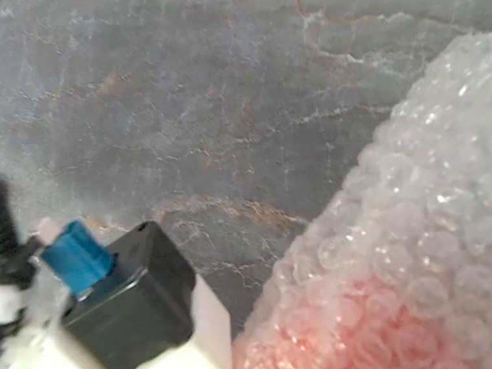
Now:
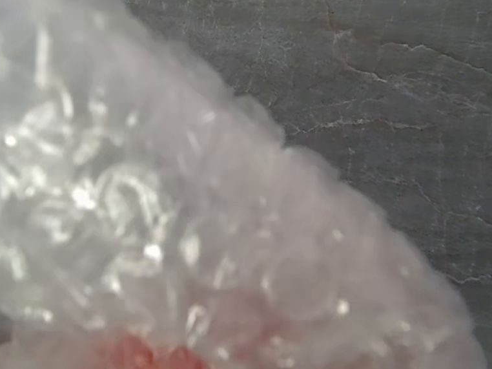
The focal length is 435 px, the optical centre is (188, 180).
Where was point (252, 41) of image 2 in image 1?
[223, 42]
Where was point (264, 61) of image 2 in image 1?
[236, 60]
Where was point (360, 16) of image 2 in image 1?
out of view
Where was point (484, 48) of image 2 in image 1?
[474, 2]
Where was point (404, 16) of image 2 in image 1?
out of view
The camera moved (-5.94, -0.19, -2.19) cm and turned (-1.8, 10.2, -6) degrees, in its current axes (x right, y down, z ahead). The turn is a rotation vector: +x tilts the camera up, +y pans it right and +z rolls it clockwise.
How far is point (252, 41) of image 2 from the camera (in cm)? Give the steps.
In image 1: (223, 42)
Lens distortion: small, but non-square pixels can throw off triangulation
Depth by eye: about 28.6 cm
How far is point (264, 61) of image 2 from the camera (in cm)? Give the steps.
In image 1: (236, 60)
Lens distortion: small, but non-square pixels can throw off triangulation
Depth by eye: about 28.0 cm
